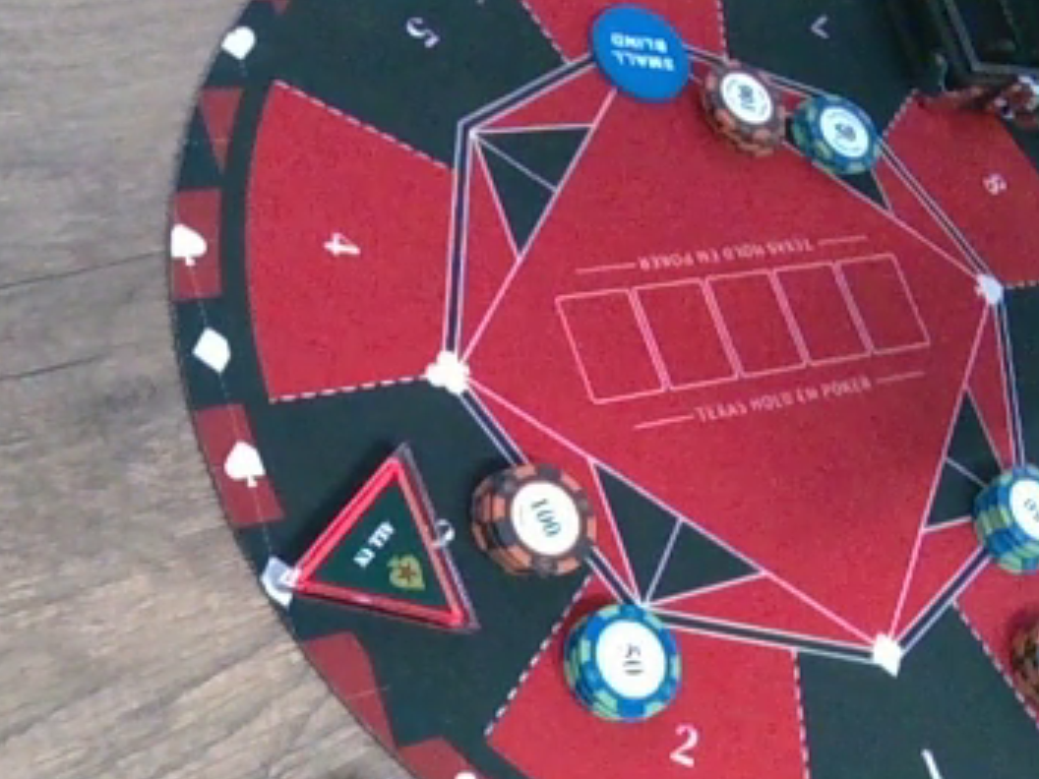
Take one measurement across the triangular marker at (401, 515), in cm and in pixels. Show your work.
True span ≈ 5.5 cm
Edges: (380, 611), (414, 461)
Apparent span = √((414 − 380)² + (611 − 461)²) = 154 px
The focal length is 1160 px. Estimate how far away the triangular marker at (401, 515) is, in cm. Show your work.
Depth = focal length × true span ÷ apparent span = 1160 × 5.5 ÷ 154 = 41.4 cm
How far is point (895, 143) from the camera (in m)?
0.551
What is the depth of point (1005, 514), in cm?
48.0
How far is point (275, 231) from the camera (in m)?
0.423
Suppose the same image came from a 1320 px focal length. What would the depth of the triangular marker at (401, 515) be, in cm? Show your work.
Depth = focal length × true span ÷ apparent span = 1320 × 5.5 ÷ 154 = 47.1 cm
